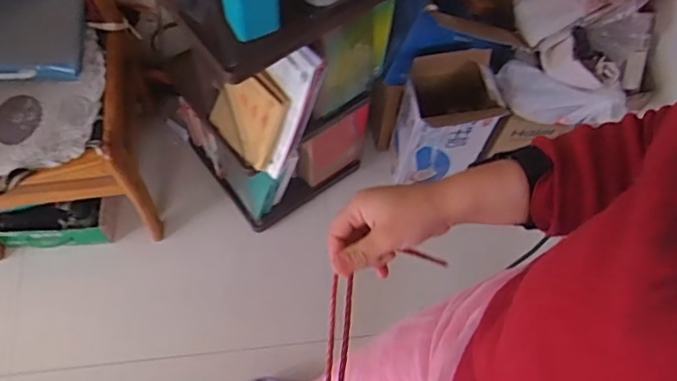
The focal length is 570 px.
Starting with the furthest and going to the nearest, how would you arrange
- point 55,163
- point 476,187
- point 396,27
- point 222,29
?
point 396,27, point 55,163, point 222,29, point 476,187

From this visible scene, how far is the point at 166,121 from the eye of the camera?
65.50 inches

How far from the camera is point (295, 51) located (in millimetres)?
1002

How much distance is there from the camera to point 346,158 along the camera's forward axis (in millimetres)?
1568

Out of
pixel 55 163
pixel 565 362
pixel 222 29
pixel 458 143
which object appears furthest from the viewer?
pixel 458 143

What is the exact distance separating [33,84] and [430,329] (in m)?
1.035

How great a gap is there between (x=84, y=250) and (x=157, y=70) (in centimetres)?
53.8

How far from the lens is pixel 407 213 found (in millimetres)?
466

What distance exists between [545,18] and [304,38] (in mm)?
630

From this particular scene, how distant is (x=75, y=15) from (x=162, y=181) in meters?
0.466

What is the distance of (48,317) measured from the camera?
1.451 meters

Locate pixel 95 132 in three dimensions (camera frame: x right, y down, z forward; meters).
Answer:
(-0.499, -0.119, 1.154)

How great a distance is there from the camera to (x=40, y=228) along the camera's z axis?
1.407 meters

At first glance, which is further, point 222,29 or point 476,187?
point 222,29

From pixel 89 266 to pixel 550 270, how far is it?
4.709 feet

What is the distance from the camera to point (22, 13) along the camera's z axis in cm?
128.4

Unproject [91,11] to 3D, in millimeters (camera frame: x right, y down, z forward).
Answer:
(-551, -399, 1253)

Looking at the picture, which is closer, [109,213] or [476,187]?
[476,187]

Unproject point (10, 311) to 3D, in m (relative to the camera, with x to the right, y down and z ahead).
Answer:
(-0.831, 0.306, 1.415)

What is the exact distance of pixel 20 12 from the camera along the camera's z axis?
127.9 cm

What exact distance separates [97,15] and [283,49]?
55.3cm

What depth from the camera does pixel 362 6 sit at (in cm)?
101.1
